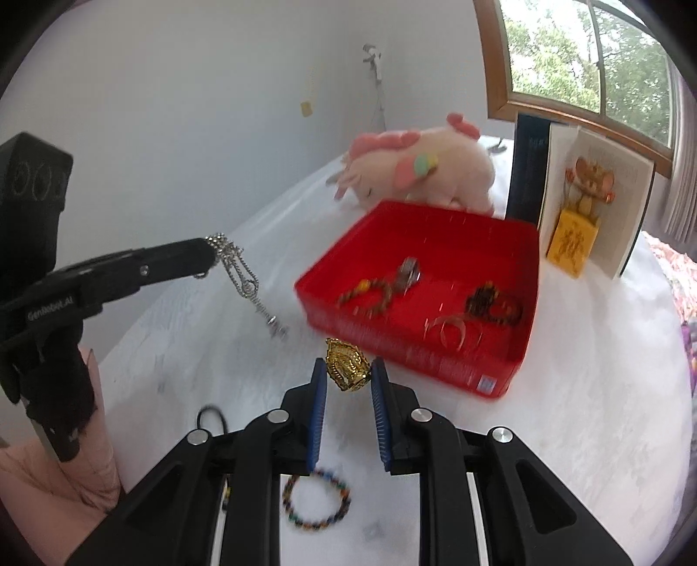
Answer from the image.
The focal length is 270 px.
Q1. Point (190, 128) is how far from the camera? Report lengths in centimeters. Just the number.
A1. 84.5

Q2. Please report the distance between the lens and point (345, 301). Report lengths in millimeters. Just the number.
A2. 356

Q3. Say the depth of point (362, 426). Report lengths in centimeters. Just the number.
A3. 23.6

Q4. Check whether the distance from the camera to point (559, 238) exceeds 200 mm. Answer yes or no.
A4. yes

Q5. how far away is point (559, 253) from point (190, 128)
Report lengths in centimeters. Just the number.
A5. 132.2

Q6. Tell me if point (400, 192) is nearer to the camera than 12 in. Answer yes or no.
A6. no

